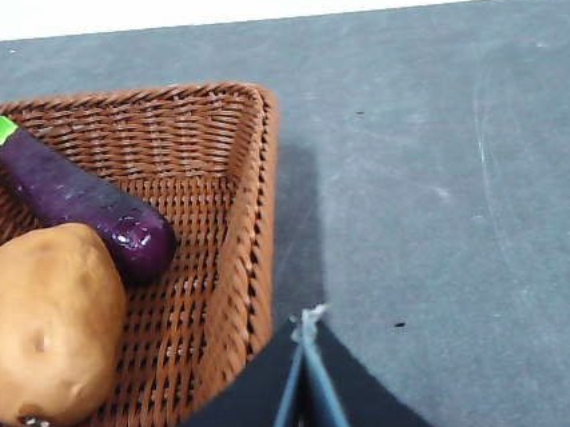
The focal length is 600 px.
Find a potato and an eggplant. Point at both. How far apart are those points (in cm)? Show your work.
Potato: at (43, 314), depth ≈ 22.2 cm
Eggplant: at (62, 194), depth ≈ 31.4 cm
Offset in the image plane ≈ 5.7 cm
Depth offset = 31.4 − 22.2 = 9.2 cm
Straight-line distance = √(offset in the image plane² + depth offset²) = √(5.7² + 9.2²) = 10.8 cm
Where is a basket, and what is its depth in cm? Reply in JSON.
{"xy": [188, 147], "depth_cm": 39.6}
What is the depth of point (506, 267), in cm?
32.0
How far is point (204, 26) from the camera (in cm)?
71.1
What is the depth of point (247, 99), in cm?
38.0
